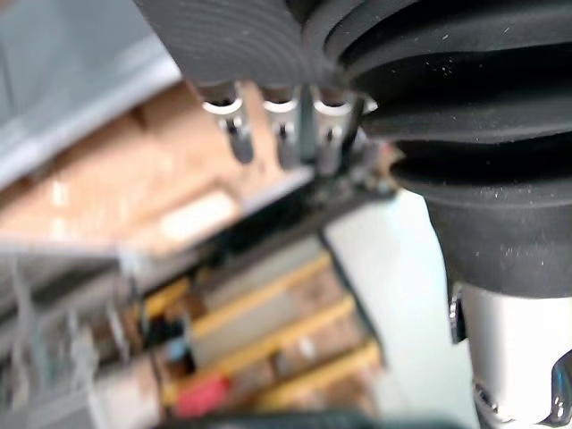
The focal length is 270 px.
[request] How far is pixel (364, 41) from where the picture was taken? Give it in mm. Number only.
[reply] 64
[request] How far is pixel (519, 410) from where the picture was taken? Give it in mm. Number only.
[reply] 109
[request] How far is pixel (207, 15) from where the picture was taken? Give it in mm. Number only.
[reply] 69
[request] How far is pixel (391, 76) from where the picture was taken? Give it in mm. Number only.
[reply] 64
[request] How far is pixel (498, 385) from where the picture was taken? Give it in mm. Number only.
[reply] 101
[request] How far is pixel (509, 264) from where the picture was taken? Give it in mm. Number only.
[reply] 68
